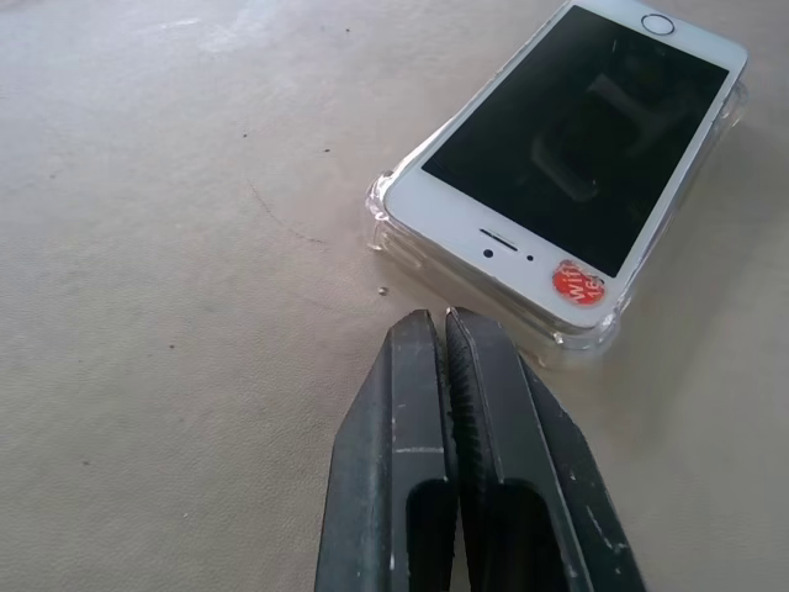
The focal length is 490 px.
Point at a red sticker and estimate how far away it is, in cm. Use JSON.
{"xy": [582, 289], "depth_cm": 9.9}
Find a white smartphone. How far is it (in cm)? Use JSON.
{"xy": [546, 185], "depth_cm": 11.3}
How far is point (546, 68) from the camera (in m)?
0.132
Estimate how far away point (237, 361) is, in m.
0.095
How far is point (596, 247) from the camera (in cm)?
10.5
